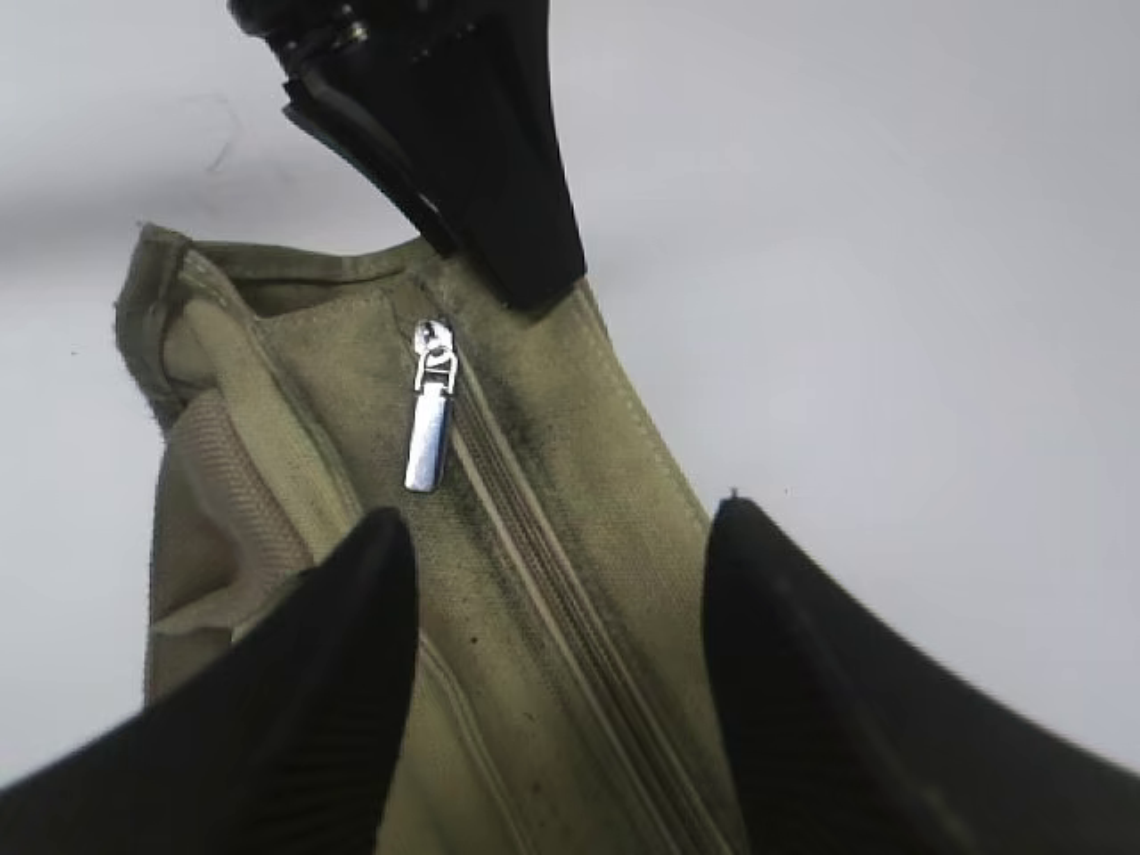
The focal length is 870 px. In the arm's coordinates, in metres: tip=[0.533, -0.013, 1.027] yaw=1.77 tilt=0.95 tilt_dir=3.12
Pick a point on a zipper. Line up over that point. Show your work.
Zipper: at (654, 773)
Spot straight below the gripper: (470, 665)
Error right in the image ≈ 0.038 m
Error up in the image ≈ -0.019 m
Image right, in the arm's axes = (cos(yaw), sin(yaw)) = (cos(1.77), sin(1.77)) = (-0.198, 0.980)
Image up, in the arm's axes = (-sin(yaw), cos(yaw)) = (-0.980, -0.198)
Move = error right · image right + error up · image up = 0.038 · (-0.198, 0.980) + (-0.019) · (-0.980, -0.198) = (0.011, 0.041) m
Target = tip + move = (0.533, -0.013) + (0.011, 0.041) = (0.544, 0.028) m
Length of the move = √(0.011² + 0.041²) = 0.042 m
Lined up already (within 0.02 m)? 0.042 ≥ 0.02, so no
